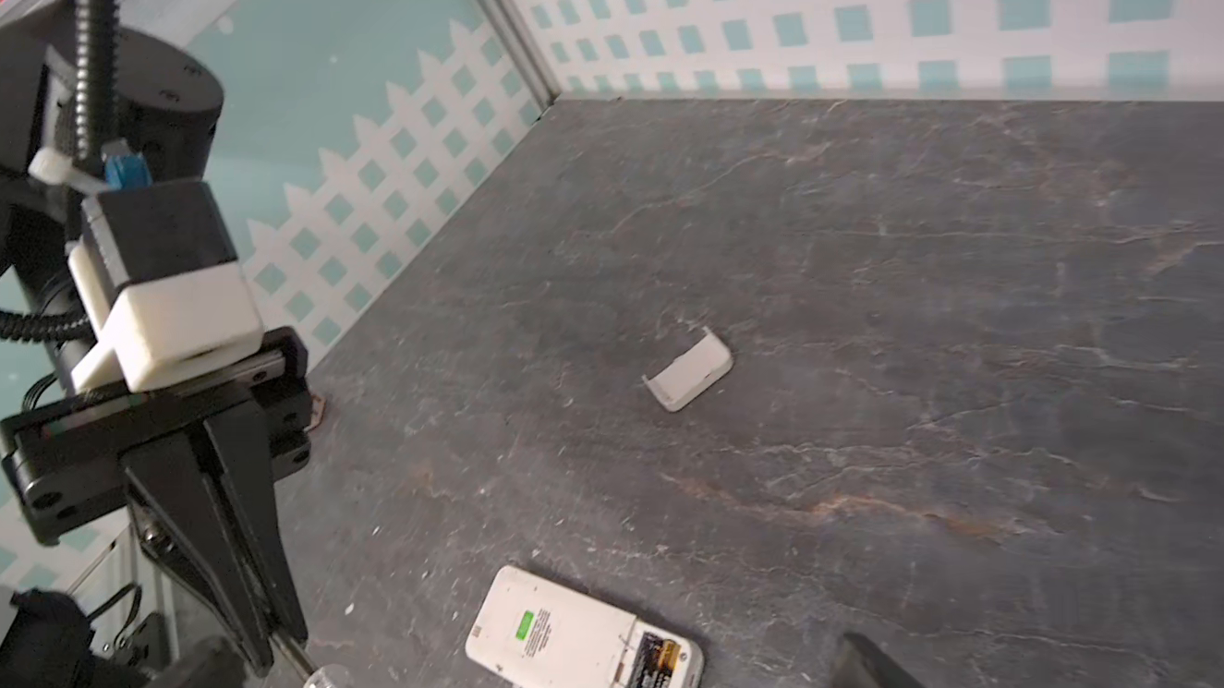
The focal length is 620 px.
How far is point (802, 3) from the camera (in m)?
0.535
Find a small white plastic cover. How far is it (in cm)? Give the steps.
Location: (698, 368)
Endpoints: (658, 399), (724, 343)
Apparent span = √((724 - 658)² + (399 - 343)²) = 87 px
Physical span ≈ 5.8 cm
Distance = focal length · physical span / apparent span = 620 · 5.8 / 87 = 41.3 cm
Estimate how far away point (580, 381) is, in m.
0.488
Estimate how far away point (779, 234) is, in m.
0.467
